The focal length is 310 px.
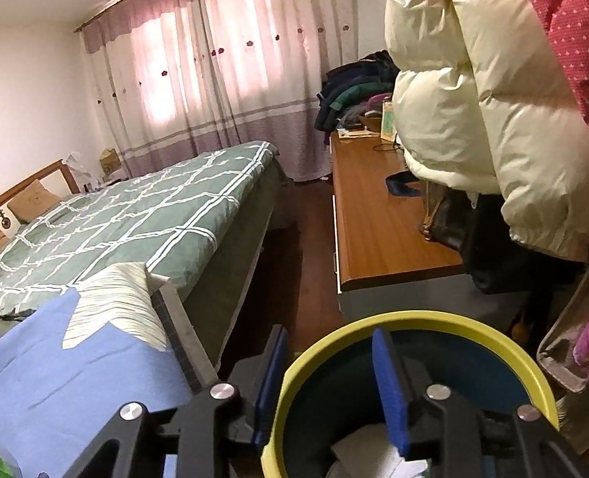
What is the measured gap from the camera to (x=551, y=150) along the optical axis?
15.2 cm

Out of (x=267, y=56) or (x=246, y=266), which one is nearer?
(x=246, y=266)

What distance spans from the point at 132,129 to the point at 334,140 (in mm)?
2538

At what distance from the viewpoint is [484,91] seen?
18.6 cm

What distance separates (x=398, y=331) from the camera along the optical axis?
292 millimetres

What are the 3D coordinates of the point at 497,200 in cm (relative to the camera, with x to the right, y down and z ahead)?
(22.3, -4.6, 28.2)

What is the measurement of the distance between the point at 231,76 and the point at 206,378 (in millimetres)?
2938

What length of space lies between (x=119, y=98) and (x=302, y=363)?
3.729 meters

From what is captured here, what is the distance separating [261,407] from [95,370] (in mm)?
263

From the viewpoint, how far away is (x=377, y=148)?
4.727ft

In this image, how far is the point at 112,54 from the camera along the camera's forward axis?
2.592 metres

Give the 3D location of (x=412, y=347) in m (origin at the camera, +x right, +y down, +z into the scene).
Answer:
(0.123, 0.115, 0.291)

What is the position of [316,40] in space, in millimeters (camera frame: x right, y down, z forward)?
(152, -1914, 2493)

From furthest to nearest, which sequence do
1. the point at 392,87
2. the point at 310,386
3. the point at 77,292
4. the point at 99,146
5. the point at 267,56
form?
the point at 99,146 → the point at 267,56 → the point at 392,87 → the point at 77,292 → the point at 310,386

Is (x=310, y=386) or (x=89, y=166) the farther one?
(x=89, y=166)

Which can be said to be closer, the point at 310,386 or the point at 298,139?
the point at 310,386

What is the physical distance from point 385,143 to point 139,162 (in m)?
2.842

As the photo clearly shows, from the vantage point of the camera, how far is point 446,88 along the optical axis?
228 mm

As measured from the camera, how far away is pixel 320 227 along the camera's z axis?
2.341 m

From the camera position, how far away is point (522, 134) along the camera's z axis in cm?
16.9

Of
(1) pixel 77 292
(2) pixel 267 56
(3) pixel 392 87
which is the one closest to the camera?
(1) pixel 77 292

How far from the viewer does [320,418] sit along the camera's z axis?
0.276 meters

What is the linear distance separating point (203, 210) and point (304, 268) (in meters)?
0.940
